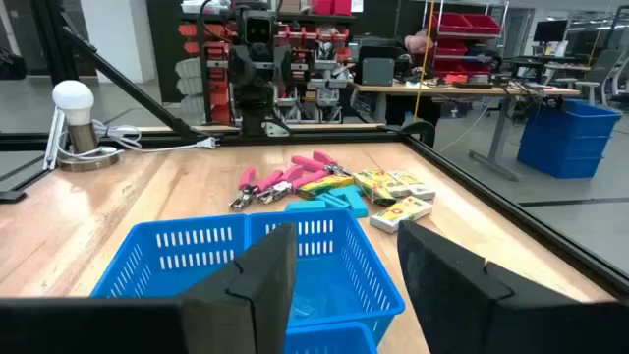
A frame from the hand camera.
Q1. What forward advance puts the fingertips level with the light-blue eraser located at (x=332, y=201)?
1) 19.0 centimeters
2) 10.6 centimeters
3) 34.3 centimeters
4) 61.7 centimeters
A1. 3) 34.3 centimeters

Q2. gap between jaw tips and the small blue bin located at (x=339, y=338)?
1) 7.5 centimeters
2) 4.2 centimeters
3) 13.5 centimeters
A2. 3) 13.5 centimeters

